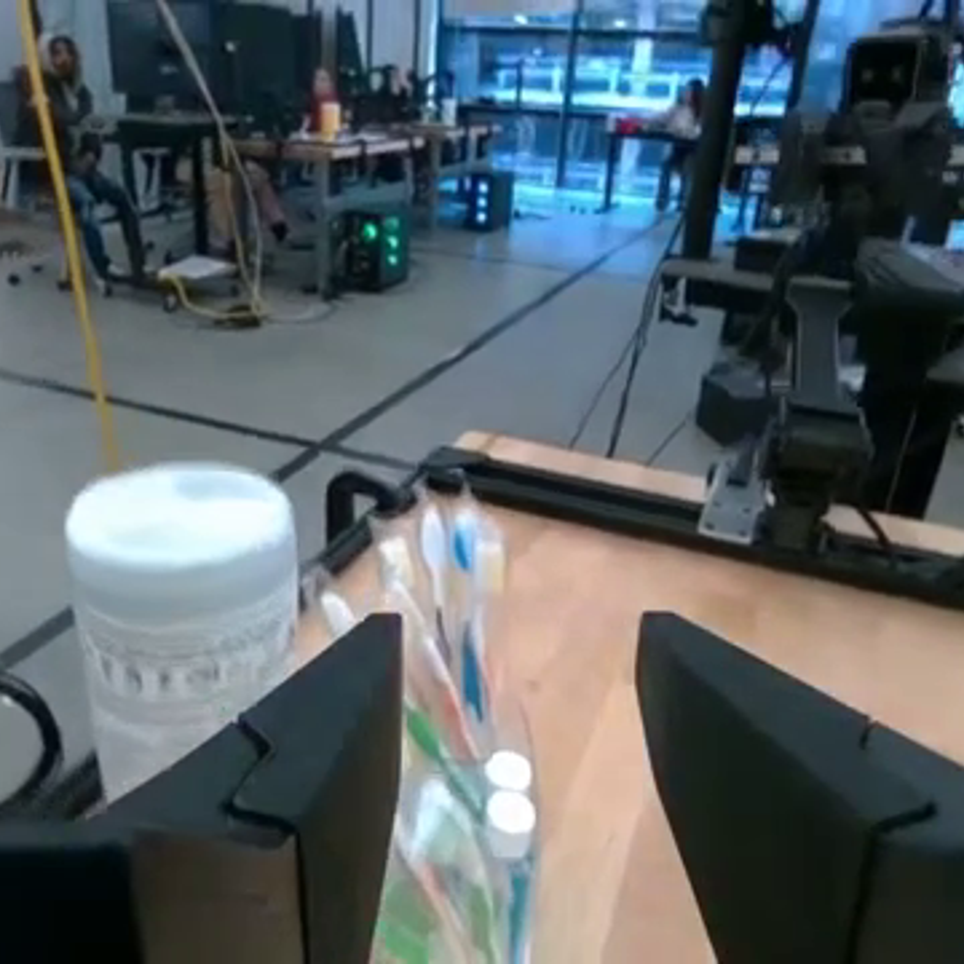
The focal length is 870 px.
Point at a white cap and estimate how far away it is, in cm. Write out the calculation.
Position in the image: (510, 826)
Endpoints: (510, 791), (510, 858)
Span in the image = 858 − 791 = 67 px
True span ≈ 2.9 cm
Distance from the camera = focal length × true span ÷ span in the image = 870 × 2.9 ÷ 67 = 37.7 cm
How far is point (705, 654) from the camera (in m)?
0.091
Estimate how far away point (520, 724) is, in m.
0.593
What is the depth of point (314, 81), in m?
4.739
